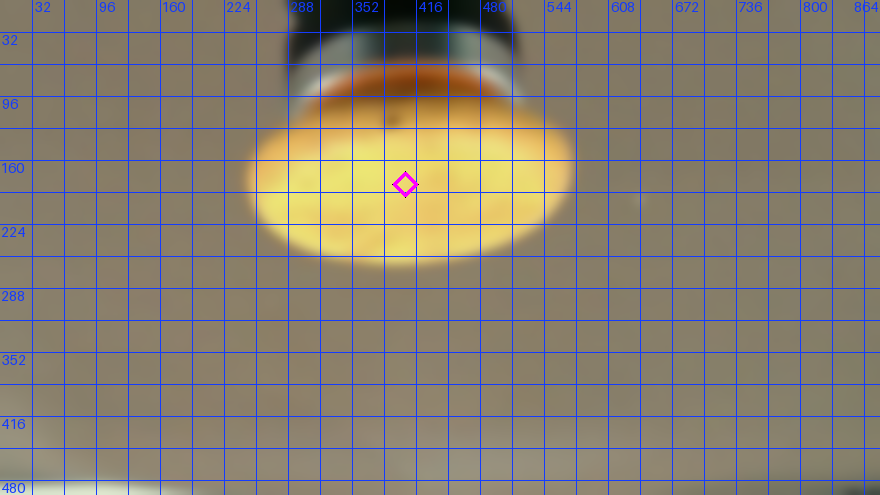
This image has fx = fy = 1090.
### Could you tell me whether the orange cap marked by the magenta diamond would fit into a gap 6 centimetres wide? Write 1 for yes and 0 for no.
1

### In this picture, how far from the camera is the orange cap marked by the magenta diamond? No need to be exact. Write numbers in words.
Thirteen centimetres

